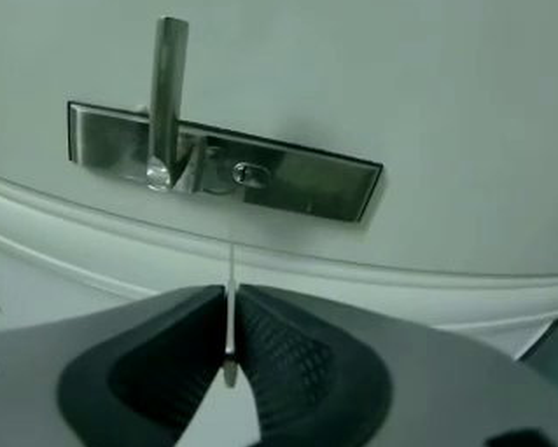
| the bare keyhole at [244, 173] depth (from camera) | 25.8 cm. |
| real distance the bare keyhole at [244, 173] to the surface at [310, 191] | 7.2 cm. |
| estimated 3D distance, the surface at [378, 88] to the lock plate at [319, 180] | 10.8 cm. |
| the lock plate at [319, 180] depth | 27.1 cm. |
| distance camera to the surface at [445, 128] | 25.4 cm. |
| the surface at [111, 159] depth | 23.6 cm. |
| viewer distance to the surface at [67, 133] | 21.9 cm. |
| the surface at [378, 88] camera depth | 22.4 cm. |
